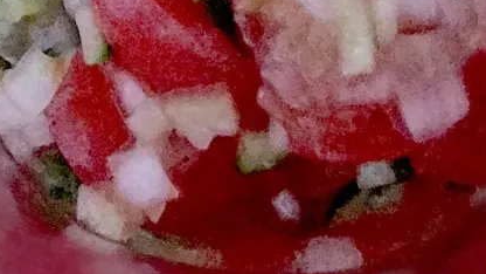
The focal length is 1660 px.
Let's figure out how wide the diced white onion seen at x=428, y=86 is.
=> 0.7 cm
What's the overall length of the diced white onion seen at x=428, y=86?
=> 1.1 cm
